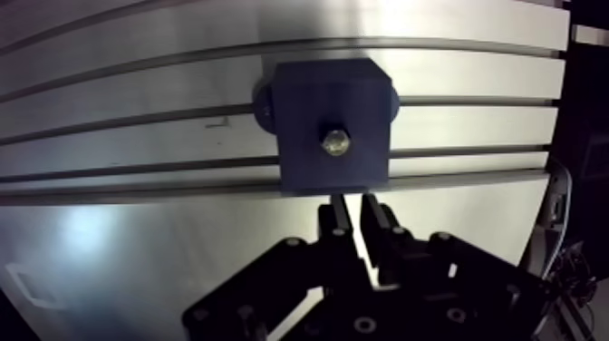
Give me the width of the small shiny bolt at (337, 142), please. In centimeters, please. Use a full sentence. The estimated width of the small shiny bolt at (337, 142) is 1.6 centimetres.
